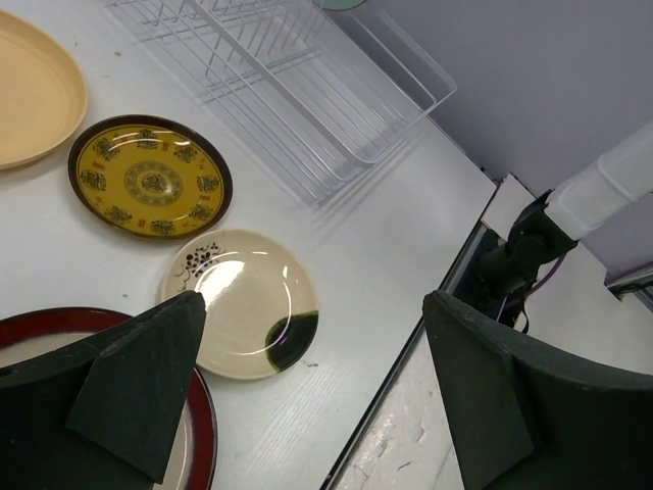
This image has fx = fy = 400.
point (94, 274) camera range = 337 millimetres.
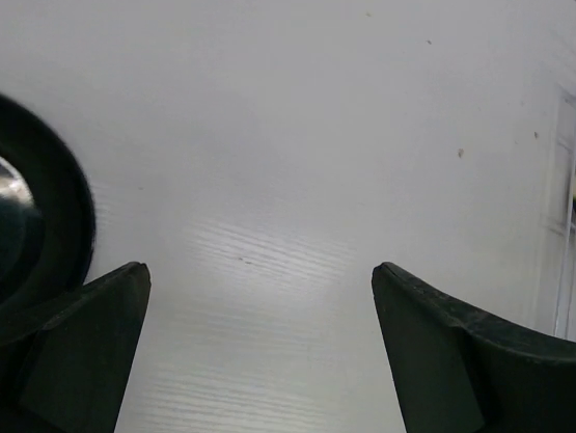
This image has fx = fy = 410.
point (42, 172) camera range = 219 millimetres.
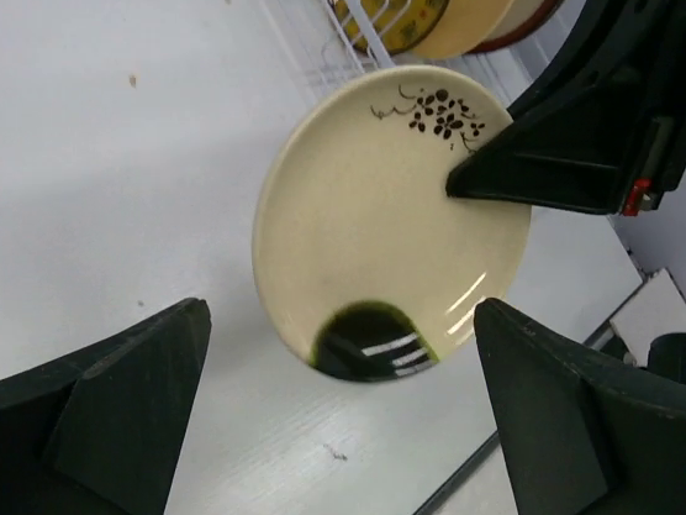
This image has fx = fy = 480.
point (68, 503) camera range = 82 millimetres.
